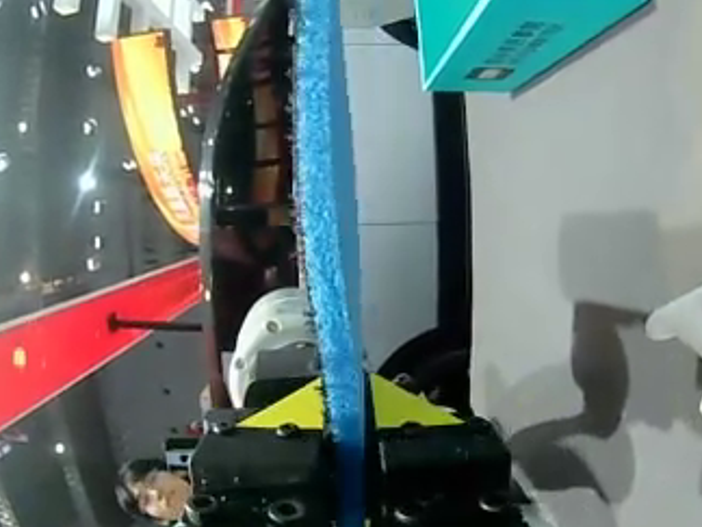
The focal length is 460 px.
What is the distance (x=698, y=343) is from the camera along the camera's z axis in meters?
0.10

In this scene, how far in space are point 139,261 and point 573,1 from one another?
295.36 inches

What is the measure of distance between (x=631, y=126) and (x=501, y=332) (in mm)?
482

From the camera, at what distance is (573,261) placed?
494 millimetres

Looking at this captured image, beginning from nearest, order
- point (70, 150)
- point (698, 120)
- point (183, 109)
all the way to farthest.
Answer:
point (698, 120) → point (70, 150) → point (183, 109)

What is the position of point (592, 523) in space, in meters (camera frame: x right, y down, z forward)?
(0.271, 0.306, 0.411)

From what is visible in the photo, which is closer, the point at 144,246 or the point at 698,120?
the point at 698,120

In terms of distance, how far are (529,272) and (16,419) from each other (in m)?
6.17

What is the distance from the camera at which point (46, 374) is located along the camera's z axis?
5.04 meters

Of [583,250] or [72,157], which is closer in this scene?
[583,250]

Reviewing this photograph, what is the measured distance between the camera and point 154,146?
6.17m

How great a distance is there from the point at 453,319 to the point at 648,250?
91.32 inches

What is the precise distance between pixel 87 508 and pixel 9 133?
5.57m

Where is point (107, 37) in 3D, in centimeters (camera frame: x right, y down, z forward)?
(-382.9, -340.5, 580.4)

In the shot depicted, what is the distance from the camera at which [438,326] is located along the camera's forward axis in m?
2.62

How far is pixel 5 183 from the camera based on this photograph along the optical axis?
4.50 m

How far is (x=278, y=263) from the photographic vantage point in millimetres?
2745

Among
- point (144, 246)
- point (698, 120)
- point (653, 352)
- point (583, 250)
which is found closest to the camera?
point (698, 120)

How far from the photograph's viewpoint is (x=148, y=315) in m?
6.87

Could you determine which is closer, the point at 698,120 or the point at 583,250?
the point at 698,120

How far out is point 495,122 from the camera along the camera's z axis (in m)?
0.73

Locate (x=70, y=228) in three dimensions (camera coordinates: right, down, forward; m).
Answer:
(-3.997, -0.399, 5.684)

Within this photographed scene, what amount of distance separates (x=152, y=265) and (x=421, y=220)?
5.66 m
